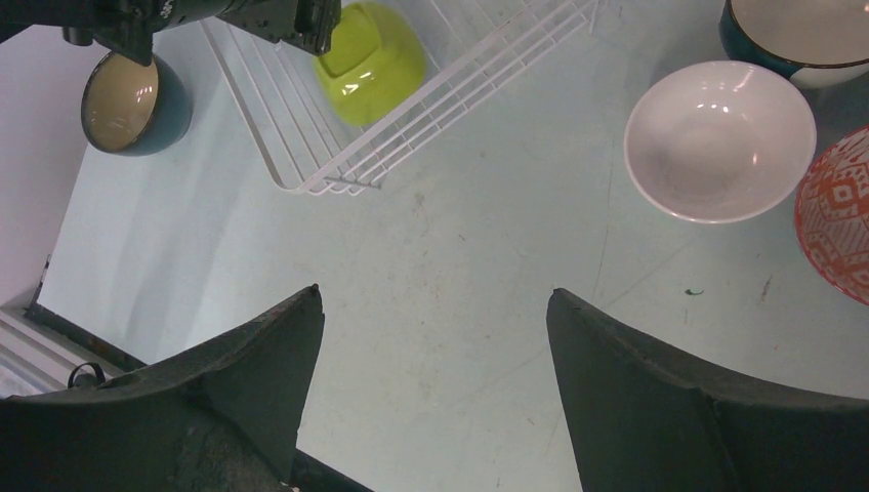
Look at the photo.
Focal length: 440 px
the lime green bowl located at (369,71) depth: 36.4 cm
forward gripper travel left to the red-and-white patterned bowl located at (834,187): 10.6 cm
the white bowl located at (719,133) depth along approach from the fingertips: 19.5 cm
the red-and-white patterned bowl located at (834,187) left-right relation to gripper: right
